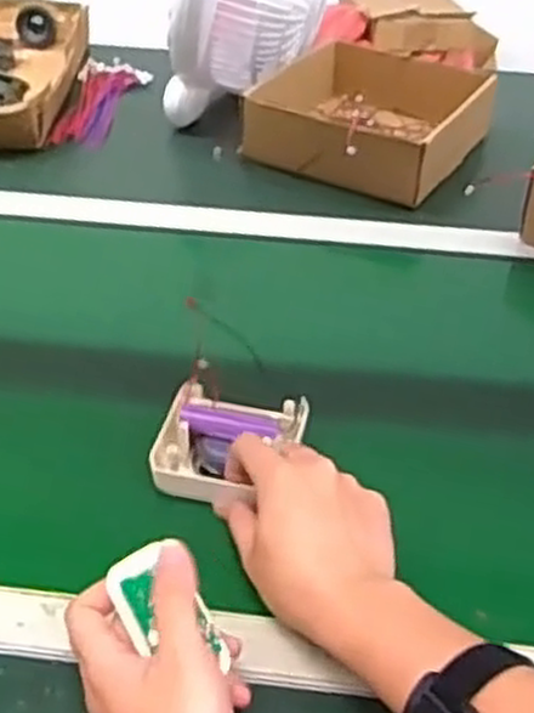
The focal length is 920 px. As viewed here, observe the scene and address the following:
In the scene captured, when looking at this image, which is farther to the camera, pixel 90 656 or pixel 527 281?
pixel 527 281

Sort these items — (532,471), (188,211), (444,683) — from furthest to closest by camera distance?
(188,211)
(532,471)
(444,683)

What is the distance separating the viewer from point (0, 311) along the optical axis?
1259 mm

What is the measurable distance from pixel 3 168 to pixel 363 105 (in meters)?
0.403

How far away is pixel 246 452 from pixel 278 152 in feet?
1.427

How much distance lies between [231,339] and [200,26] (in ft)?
1.330

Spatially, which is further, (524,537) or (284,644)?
(524,537)

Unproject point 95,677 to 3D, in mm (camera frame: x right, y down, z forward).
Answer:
(-81, 151, 439)

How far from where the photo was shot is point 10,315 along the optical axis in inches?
49.35

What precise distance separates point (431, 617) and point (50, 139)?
0.699 meters

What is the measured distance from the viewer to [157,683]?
1.373 ft

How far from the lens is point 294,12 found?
3.113 feet

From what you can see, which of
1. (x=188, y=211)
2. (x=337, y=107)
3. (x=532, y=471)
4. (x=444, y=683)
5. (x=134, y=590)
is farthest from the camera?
(x=337, y=107)

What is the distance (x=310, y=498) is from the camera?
51.4cm

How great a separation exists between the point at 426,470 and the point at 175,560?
35.0 centimetres

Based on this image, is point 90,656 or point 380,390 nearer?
point 90,656

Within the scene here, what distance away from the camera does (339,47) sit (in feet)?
3.378

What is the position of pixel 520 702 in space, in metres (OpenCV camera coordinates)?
(0.111, 0.151, 0.404)

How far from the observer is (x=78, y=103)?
1.036m

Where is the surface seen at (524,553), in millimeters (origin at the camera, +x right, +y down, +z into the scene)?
(208, 159, 746)

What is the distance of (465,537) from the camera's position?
0.761 m

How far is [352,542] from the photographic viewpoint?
50.4 cm
